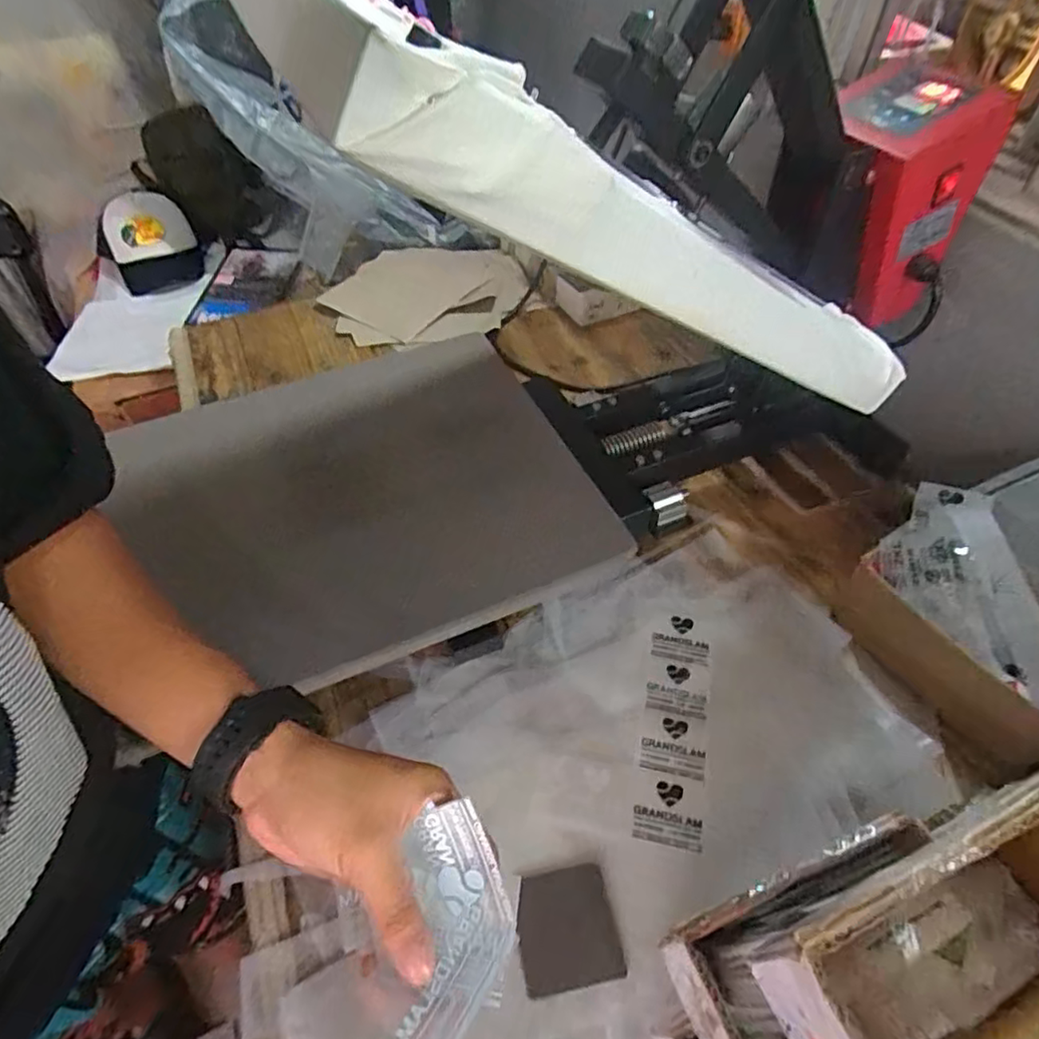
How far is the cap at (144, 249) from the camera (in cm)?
127.3
